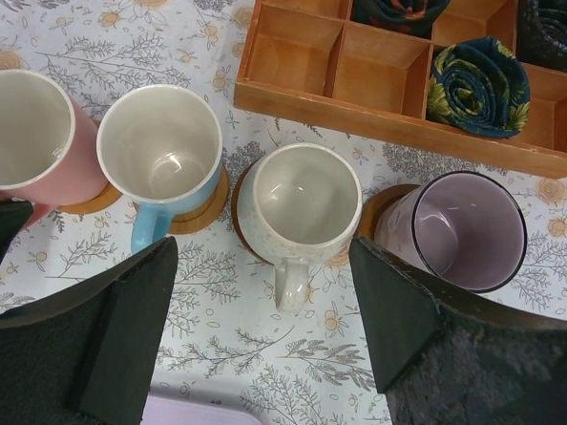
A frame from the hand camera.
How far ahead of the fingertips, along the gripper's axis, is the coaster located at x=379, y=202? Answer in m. 0.144 meters
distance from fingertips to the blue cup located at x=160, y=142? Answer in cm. 20.4 centimeters
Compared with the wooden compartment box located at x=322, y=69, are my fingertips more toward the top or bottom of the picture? Bottom
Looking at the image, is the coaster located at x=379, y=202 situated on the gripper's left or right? Right
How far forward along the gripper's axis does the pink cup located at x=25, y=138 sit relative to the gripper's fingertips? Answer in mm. 141 millimeters
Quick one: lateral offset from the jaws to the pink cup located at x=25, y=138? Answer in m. Left by 0.188 meters
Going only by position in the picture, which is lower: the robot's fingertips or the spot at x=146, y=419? The spot at x=146, y=419
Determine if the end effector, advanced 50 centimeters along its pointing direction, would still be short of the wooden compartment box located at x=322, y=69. No
